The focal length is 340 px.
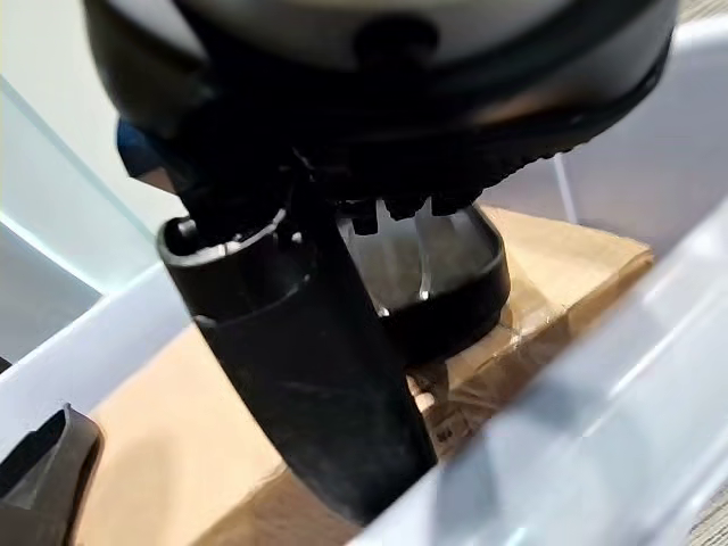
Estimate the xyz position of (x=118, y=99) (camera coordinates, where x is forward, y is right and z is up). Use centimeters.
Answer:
(5.2, -3.7, 2.8)

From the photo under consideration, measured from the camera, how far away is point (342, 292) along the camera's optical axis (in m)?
0.061

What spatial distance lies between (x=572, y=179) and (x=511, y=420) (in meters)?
0.162

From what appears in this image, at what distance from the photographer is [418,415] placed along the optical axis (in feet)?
0.258

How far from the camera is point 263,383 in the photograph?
0.063m

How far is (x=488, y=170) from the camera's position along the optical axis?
0.062m

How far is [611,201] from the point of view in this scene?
0.173 metres

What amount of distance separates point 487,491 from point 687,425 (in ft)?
0.162

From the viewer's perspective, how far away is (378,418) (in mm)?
70

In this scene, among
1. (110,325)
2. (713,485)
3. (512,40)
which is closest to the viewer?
(512,40)

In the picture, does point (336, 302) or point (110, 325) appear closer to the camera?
point (336, 302)

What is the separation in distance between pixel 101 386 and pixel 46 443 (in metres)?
0.081

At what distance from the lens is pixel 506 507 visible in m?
0.077

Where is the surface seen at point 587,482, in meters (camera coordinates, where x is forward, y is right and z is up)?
(0.077, 0.050, -0.045)

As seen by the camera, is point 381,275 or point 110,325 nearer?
point 381,275

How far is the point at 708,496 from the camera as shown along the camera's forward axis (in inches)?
2.99

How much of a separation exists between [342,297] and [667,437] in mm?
83

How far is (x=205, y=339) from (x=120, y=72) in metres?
0.042

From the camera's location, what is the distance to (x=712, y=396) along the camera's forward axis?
0.081 metres

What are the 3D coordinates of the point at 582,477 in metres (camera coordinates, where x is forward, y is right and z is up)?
(0.077, 0.049, -0.043)

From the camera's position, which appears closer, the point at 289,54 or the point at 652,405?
the point at 289,54

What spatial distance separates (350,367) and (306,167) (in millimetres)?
37

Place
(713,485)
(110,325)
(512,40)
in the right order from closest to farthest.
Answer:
(512,40) → (713,485) → (110,325)
